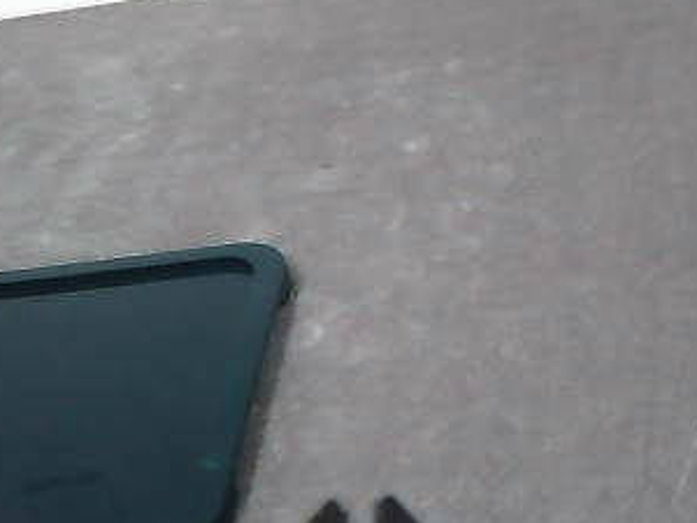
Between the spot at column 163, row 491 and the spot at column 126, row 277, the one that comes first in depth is the spot at column 163, row 491.
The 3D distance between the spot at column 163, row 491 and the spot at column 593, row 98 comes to 27.3 cm.
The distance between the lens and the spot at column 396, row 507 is 11.8 cm.
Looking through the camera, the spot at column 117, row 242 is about 43.8 cm away.
